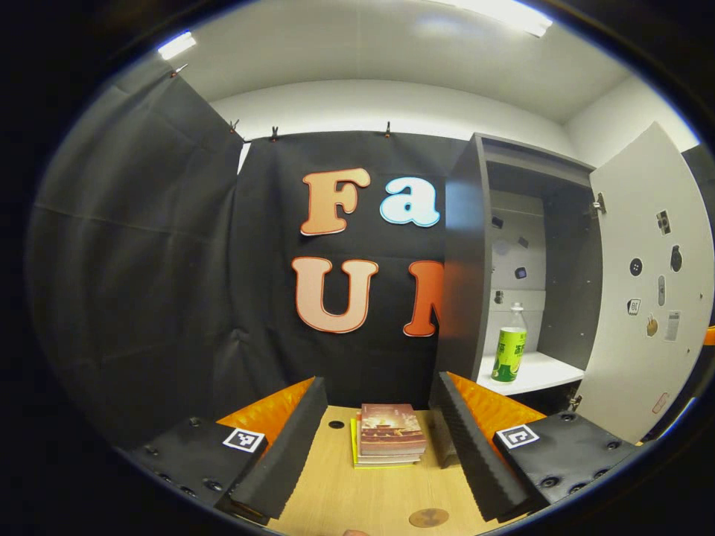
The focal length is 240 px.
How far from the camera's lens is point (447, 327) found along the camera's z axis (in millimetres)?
623

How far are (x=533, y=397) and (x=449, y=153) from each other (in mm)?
1207

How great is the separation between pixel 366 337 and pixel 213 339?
62.2 centimetres

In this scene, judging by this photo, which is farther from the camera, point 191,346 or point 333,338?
point 333,338

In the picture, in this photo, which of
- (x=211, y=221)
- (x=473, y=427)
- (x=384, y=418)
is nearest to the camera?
(x=473, y=427)

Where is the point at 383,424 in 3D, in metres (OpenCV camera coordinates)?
(0.065, 0.521, 0.552)

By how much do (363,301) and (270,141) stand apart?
1.059 metres

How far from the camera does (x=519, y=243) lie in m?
0.658

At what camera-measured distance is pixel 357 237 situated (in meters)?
0.936

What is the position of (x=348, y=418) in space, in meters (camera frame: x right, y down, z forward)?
(-0.048, 0.657, 0.750)

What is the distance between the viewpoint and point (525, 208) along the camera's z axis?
2.173ft

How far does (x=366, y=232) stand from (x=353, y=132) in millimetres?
633

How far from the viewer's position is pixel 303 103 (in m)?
1.256

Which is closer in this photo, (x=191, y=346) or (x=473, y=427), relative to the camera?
(x=473, y=427)

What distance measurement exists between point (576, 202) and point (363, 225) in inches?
30.88

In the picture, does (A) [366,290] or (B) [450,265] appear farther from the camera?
(A) [366,290]

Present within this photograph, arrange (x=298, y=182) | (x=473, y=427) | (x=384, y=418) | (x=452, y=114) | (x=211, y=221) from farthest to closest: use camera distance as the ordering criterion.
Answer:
(x=452, y=114) > (x=298, y=182) > (x=211, y=221) > (x=384, y=418) > (x=473, y=427)

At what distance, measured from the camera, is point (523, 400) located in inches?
22.20

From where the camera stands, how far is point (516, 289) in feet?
2.109

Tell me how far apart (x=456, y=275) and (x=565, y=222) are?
438mm

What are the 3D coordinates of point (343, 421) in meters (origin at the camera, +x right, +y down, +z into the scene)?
(-0.067, 0.654, 0.719)

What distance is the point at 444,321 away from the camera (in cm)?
66.9

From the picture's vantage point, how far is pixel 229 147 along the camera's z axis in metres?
0.879
